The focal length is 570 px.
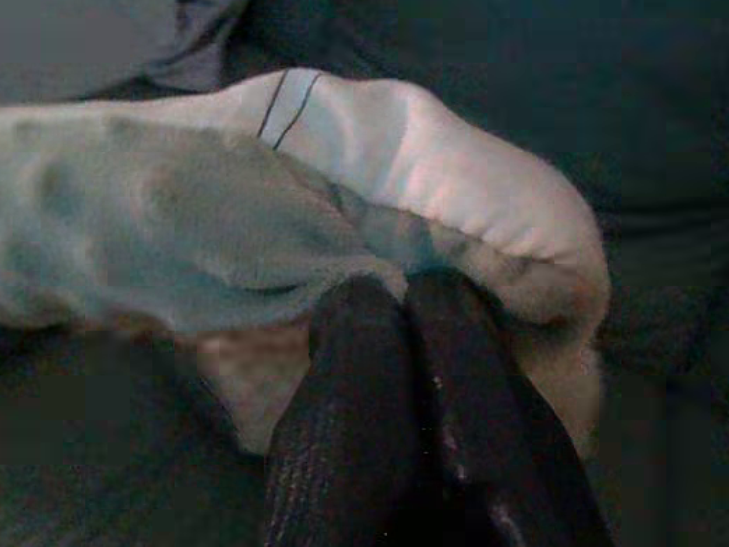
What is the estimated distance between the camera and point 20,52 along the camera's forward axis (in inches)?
18.90

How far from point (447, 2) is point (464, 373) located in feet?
1.775

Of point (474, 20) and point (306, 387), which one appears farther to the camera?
point (474, 20)

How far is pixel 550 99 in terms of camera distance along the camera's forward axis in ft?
1.715

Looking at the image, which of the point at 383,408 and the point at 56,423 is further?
the point at 56,423

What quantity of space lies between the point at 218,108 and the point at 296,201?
0.031 m

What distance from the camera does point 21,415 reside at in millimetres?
435

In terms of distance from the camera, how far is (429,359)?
7.0 cm

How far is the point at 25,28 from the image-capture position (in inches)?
18.69

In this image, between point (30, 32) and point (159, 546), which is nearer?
point (159, 546)

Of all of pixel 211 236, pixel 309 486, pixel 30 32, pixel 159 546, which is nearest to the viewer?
pixel 309 486

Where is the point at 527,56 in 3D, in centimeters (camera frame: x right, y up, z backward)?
(14.9, 19.9, -51.6)

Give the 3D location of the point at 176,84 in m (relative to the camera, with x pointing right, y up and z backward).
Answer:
(-0.204, 0.205, -0.606)

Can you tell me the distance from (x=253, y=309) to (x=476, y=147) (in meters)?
0.048

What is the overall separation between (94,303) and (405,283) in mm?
58

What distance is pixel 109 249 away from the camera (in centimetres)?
10.0

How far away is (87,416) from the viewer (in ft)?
1.459

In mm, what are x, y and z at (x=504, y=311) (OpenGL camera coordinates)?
(23, -6, -94)

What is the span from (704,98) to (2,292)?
0.549m

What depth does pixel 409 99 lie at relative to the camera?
10.5 centimetres

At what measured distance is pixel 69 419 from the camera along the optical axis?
44.0 cm

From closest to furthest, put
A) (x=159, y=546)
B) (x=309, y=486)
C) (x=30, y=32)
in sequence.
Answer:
(x=309, y=486) < (x=159, y=546) < (x=30, y=32)
